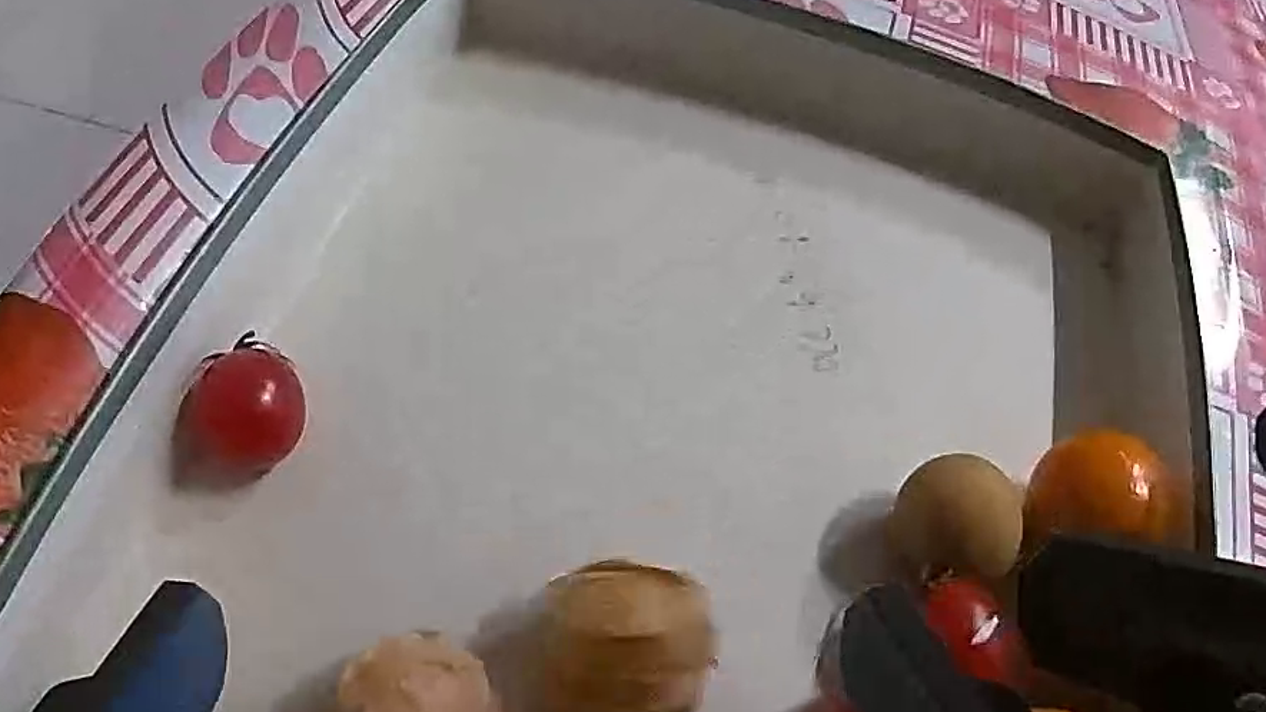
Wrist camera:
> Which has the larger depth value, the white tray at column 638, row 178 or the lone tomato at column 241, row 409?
the white tray
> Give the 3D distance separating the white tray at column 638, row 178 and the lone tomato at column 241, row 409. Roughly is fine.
around 12 centimetres
